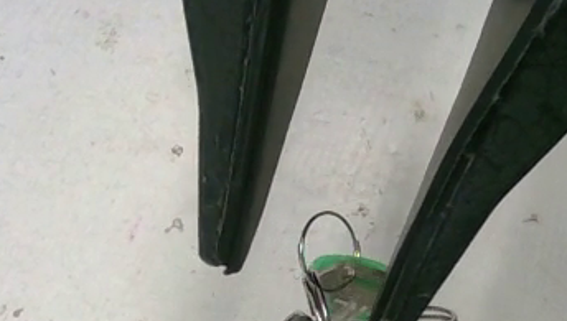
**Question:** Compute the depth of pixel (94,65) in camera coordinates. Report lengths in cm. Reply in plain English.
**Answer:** Pixel (94,65) has a depth from the camera of 35.5 centimeters.

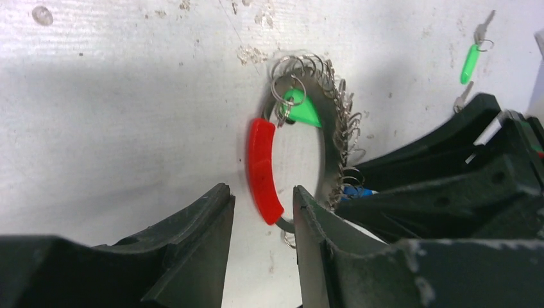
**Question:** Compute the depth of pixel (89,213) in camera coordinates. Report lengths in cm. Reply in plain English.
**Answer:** Pixel (89,213) has a depth from the camera of 14.1 centimeters.

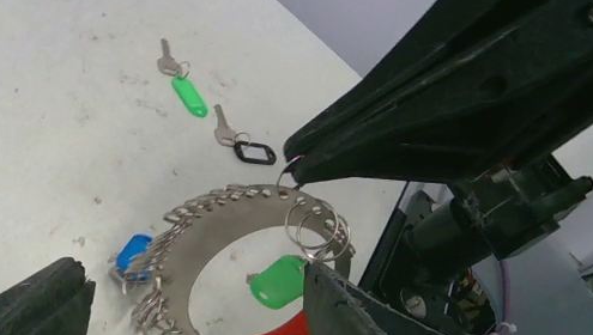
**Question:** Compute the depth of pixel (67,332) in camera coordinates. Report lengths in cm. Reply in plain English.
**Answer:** Pixel (67,332) has a depth from the camera of 11.7 centimeters.

